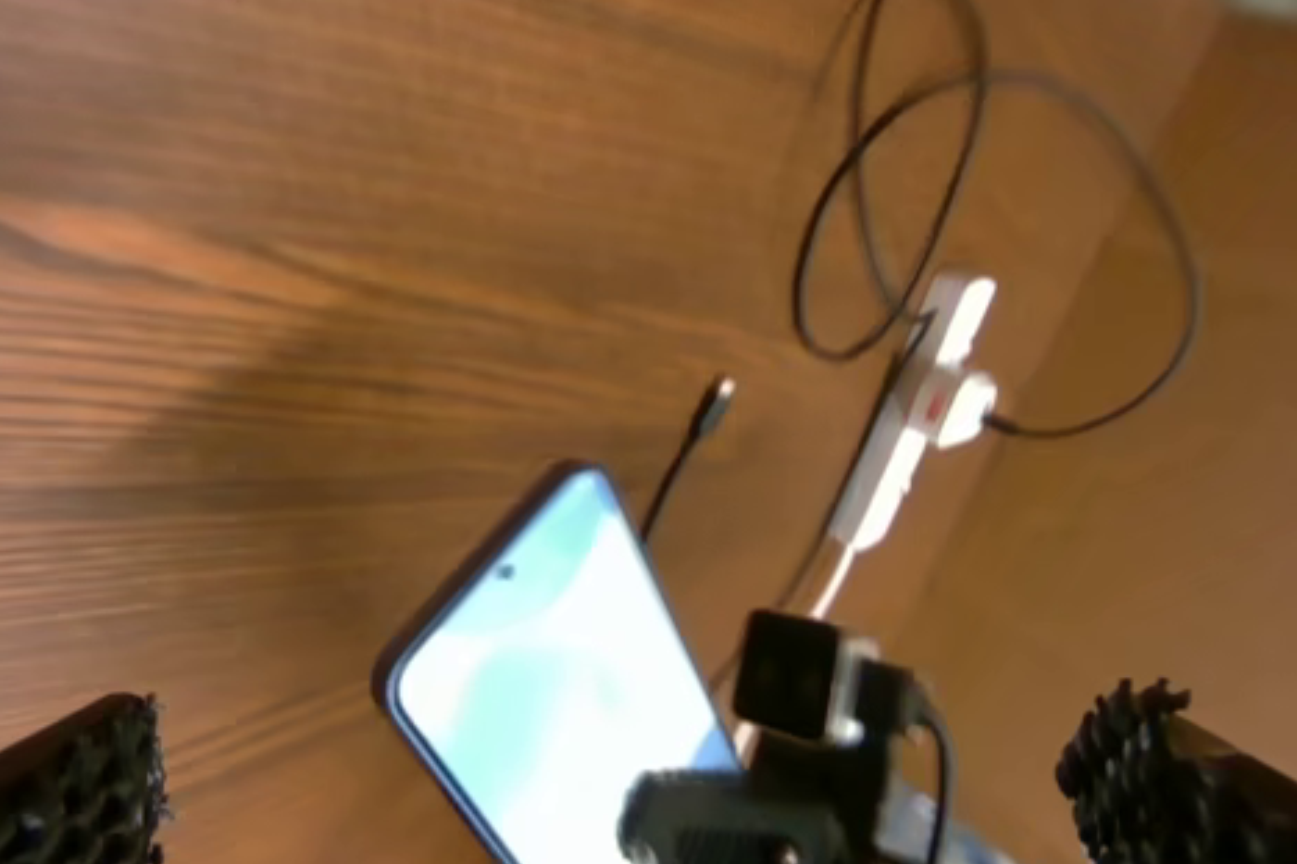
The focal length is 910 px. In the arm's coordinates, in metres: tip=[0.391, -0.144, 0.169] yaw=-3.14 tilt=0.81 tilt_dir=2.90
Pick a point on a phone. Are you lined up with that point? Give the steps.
Phone: pixel (545, 701)
Going straight down, the gripper lands at: (14, 234)
Error right in the picture ≈ 0.047 m
Error up in the picture ≈ -0.093 m
Picture right, in the arm's axes = (cos(yaw), sin(yaw)) = (cos(-3.14), sin(-3.14)) = (-1.000, -0.002)
Picture up, in the arm's axes = (-sin(yaw), cos(yaw)) = (0.002, -1.000)
Move = error right × picture right + error up × picture up = 0.047 × (-1.000, -0.002) + (-0.093) × (0.002, -1.000) = (-0.047, 0.093) m
New position = tip + move = (0.391, -0.144) + (-0.047, 0.093) = (0.344, -0.051) m
Length of the move = √((-0.047)² + 0.093²) = 0.104 m
Lined up (within 0.02 m)? 0.104 ≥ 0.02, so no
